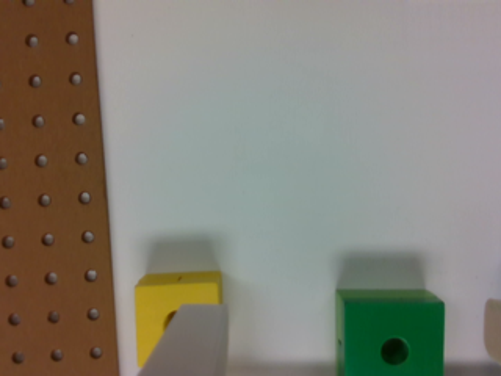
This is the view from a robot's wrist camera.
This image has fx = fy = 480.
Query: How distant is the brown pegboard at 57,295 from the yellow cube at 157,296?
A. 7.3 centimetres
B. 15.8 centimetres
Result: A
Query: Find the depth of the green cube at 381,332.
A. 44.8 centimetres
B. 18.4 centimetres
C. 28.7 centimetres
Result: C
